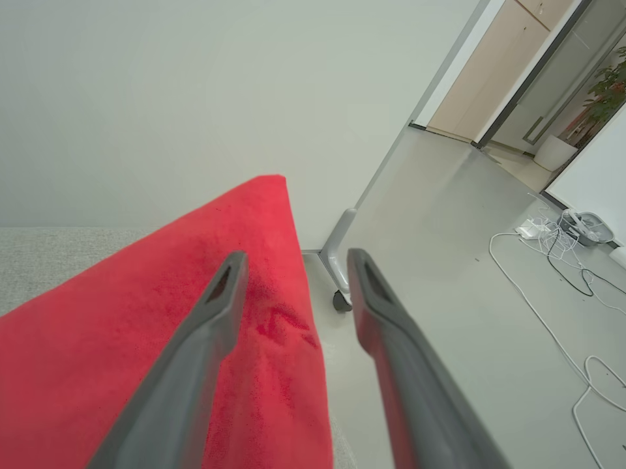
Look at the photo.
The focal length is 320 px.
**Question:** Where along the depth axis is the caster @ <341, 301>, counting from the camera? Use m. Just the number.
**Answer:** 0.868

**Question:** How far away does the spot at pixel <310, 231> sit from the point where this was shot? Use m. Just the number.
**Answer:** 0.909

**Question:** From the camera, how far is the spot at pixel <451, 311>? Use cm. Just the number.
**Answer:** 124.8

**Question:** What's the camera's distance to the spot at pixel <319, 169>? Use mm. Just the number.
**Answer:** 759

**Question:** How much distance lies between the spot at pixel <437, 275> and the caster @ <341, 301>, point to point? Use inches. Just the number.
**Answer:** 27.5

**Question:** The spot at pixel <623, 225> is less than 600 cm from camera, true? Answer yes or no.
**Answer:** Yes.

